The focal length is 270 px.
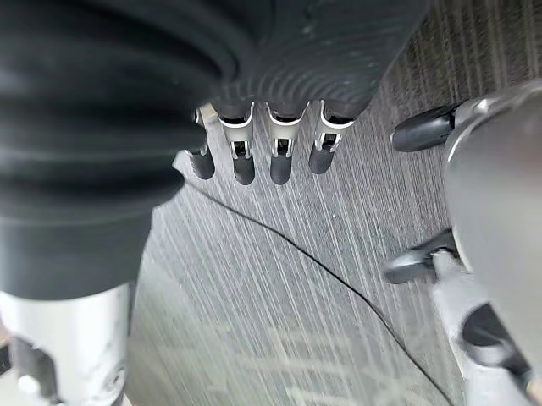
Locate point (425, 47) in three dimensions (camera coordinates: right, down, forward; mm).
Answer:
(308, -312, 487)

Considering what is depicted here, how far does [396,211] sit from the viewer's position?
606 millimetres

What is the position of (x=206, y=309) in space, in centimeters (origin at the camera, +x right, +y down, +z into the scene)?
(-21.3, 38.7, 113.8)

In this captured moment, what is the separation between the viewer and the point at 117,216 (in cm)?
5.7

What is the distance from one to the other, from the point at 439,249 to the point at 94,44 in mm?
630

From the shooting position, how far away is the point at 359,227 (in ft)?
2.163

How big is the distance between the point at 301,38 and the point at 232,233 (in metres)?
0.815

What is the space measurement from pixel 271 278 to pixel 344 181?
0.399m

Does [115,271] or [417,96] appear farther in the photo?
[417,96]

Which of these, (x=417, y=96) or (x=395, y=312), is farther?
(x=395, y=312)

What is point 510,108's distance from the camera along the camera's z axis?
0.190 meters

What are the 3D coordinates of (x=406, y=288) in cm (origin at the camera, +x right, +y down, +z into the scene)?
(37.1, 17.2, 66.6)

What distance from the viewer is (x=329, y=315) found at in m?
0.809

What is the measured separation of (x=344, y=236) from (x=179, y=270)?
28.75 inches

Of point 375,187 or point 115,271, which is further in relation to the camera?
point 375,187

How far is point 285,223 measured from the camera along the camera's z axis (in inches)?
29.76

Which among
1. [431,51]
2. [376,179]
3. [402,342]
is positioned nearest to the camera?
[431,51]

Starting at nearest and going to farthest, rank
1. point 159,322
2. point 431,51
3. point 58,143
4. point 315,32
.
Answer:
point 58,143
point 315,32
point 431,51
point 159,322

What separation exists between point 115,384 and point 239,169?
0.155m

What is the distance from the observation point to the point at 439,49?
0.479 metres

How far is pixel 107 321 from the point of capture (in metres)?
0.067

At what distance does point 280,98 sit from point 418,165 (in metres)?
0.570

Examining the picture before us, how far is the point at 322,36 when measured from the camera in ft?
0.226
